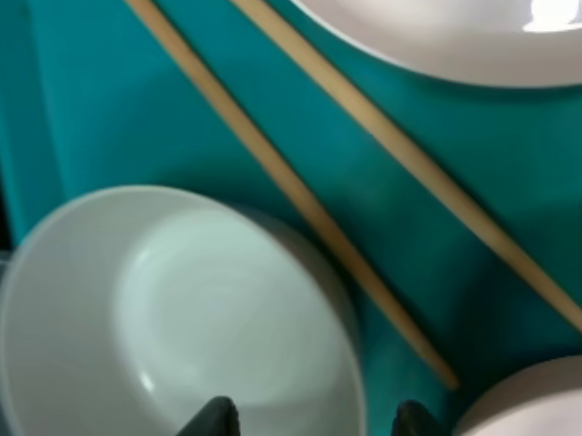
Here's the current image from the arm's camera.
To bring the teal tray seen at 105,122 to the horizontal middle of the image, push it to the right.
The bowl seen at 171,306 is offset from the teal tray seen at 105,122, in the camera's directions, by 2 cm to the right, 7 cm down and 0 cm forward.
